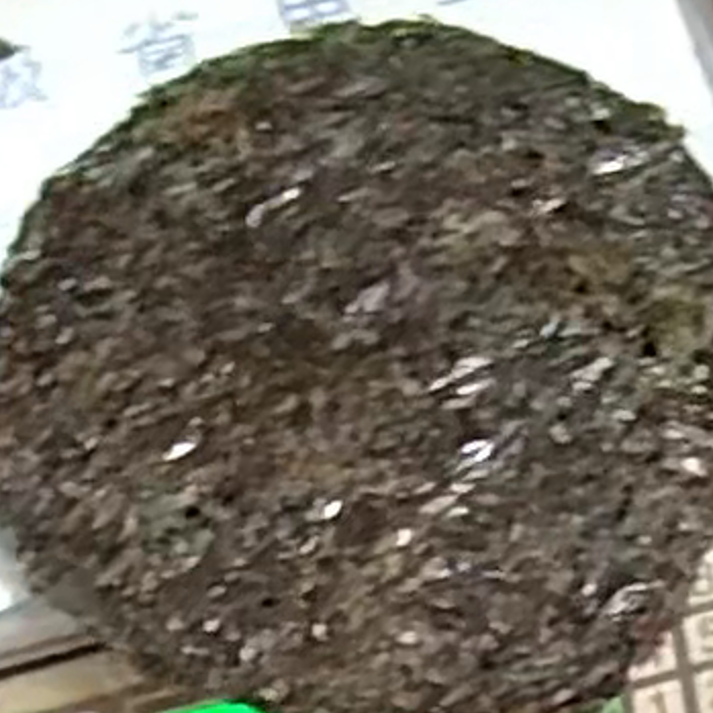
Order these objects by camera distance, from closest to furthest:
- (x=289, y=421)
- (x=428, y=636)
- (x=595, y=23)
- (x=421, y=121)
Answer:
(x=428, y=636) → (x=289, y=421) → (x=421, y=121) → (x=595, y=23)

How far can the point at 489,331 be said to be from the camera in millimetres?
361

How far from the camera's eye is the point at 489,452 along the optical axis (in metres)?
0.344

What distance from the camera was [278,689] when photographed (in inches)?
12.43

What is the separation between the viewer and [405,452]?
13.64 inches

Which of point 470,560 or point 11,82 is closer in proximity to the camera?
point 470,560

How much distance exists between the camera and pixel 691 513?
330mm

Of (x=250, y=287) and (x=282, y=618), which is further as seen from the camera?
(x=250, y=287)

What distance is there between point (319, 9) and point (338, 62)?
5.2 cm

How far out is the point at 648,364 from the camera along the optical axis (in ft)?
1.161

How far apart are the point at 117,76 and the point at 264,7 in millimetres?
51

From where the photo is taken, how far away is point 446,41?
1.352 ft

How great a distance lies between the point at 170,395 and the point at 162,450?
0.051 feet

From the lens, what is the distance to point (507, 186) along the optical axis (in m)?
0.385

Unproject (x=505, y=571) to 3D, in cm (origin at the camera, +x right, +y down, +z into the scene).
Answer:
(3.4, 4.9, 32.5)

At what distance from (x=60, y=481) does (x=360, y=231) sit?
4.02 inches

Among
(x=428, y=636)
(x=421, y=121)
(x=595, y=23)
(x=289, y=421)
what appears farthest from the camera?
(x=595, y=23)

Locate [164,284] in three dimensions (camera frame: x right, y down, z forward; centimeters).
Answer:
(-5.0, -1.9, 38.0)

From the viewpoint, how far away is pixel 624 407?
34.7 centimetres

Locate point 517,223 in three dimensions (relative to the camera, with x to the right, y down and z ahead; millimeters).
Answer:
(42, -35, 378)

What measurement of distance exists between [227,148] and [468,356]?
0.311ft

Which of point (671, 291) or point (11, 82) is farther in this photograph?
point (11, 82)

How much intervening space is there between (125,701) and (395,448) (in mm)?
104
